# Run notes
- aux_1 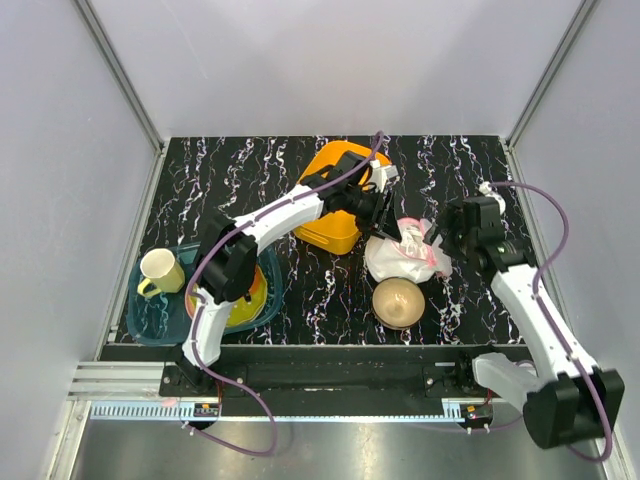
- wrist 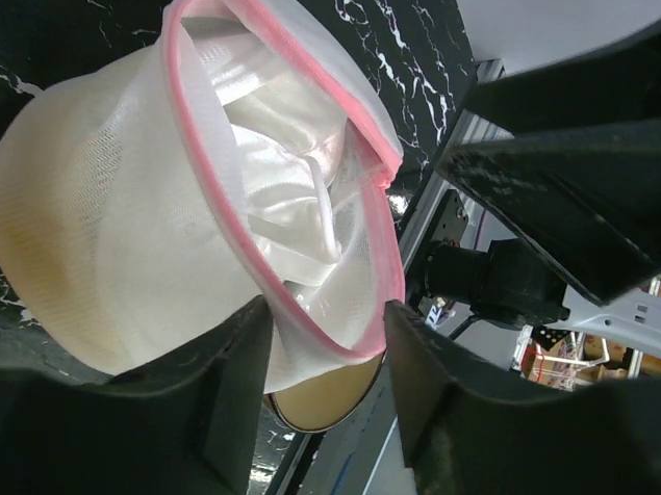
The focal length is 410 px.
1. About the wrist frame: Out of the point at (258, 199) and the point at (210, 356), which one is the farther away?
The point at (258, 199).
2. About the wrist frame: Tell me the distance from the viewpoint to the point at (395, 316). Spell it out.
One hundred twenty-two millimetres.
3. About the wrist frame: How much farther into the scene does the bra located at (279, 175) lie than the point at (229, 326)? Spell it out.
Ninety-five millimetres.
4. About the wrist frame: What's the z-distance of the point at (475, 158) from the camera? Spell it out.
One hundred forty-seven millimetres.
